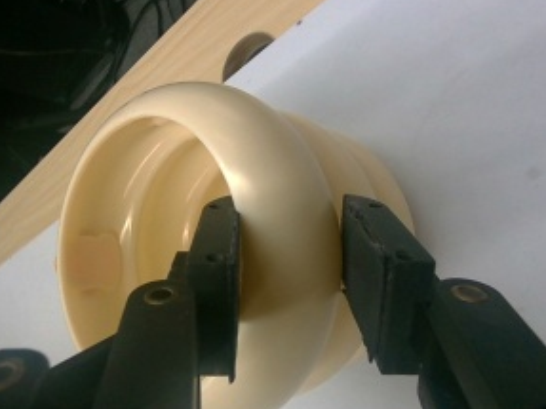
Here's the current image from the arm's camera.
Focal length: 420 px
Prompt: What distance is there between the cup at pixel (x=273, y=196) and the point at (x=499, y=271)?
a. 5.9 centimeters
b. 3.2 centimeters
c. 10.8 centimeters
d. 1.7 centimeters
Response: c

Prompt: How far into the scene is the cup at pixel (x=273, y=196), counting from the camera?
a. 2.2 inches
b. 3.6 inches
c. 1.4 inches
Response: b

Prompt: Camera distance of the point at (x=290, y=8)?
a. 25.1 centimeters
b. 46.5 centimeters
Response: a

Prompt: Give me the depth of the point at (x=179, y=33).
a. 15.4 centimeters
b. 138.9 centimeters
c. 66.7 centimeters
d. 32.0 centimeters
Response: d

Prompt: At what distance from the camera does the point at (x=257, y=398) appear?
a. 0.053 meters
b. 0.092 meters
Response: b

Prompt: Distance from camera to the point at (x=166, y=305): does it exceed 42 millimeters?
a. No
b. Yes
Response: b

